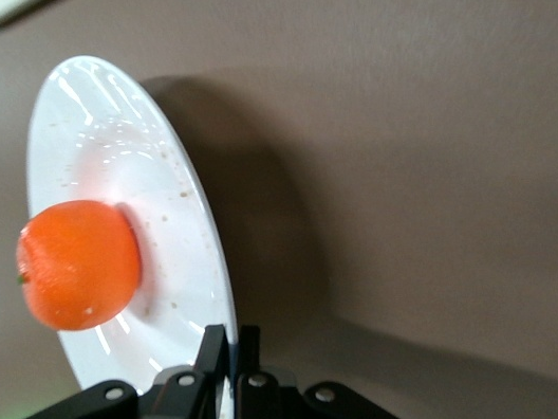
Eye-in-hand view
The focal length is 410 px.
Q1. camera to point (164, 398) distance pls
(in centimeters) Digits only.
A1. 11.0

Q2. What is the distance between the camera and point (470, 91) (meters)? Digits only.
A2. 0.135

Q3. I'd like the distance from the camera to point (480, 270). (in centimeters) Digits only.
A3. 14.5

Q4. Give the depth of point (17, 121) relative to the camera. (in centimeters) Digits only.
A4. 33.5

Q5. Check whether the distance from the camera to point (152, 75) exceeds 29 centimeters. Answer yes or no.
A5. no

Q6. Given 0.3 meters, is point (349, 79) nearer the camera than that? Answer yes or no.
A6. yes

